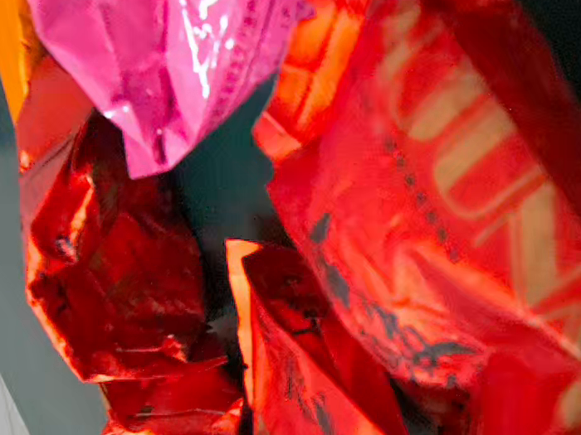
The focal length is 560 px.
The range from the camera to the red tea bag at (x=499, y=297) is 6.3 cm.
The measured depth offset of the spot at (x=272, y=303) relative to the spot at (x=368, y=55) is 4.2 cm.
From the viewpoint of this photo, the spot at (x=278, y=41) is 8.7 cm away.
